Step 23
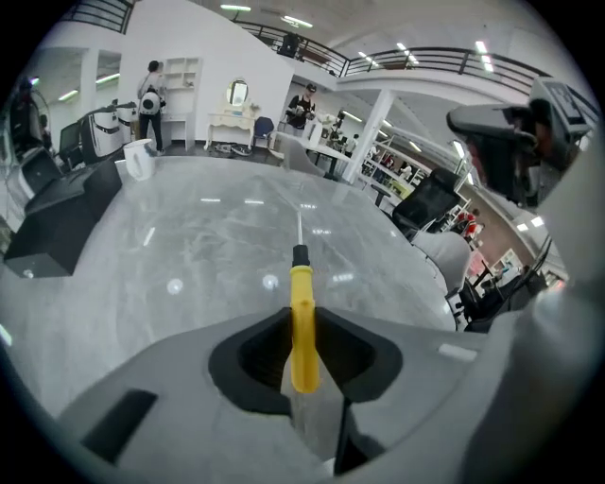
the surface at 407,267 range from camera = 31.4 cm
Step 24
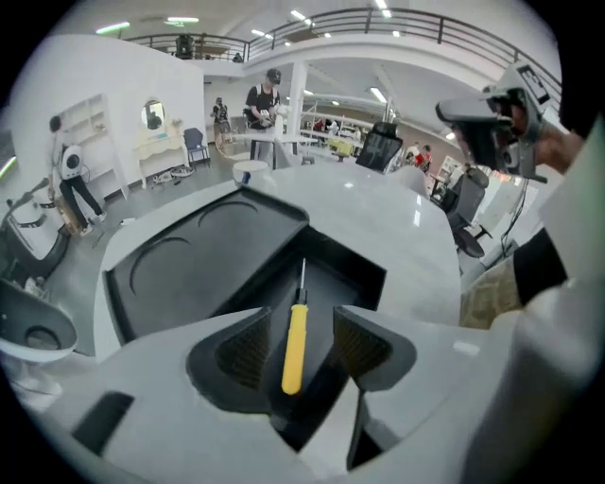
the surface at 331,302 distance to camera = 18.6 cm
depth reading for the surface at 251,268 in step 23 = 19.2 cm
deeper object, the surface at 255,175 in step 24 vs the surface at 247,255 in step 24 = the surface at 255,175 in step 24
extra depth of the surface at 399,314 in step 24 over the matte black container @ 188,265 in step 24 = 5.8 cm
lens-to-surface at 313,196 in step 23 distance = 41.9 cm
